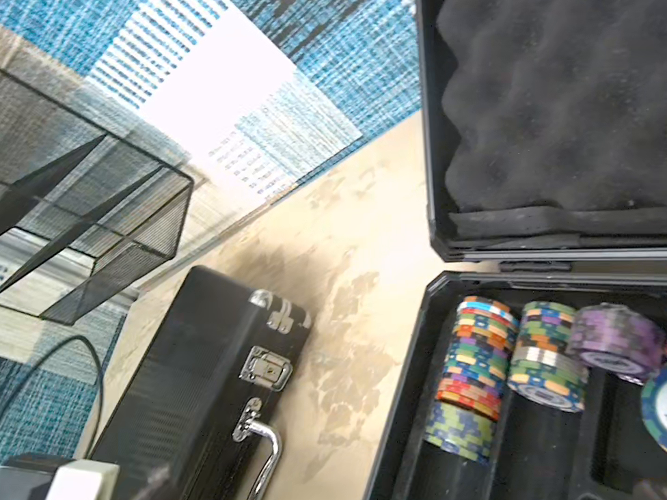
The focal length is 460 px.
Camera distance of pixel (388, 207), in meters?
Around 0.462 meters.
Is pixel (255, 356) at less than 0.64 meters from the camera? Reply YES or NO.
YES
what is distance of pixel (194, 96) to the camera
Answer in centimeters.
59.6 centimeters, roughly.
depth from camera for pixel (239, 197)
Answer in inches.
28.5 inches, roughly.
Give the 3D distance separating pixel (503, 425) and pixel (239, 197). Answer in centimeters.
55.3 centimeters or so.
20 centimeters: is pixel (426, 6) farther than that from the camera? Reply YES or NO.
YES
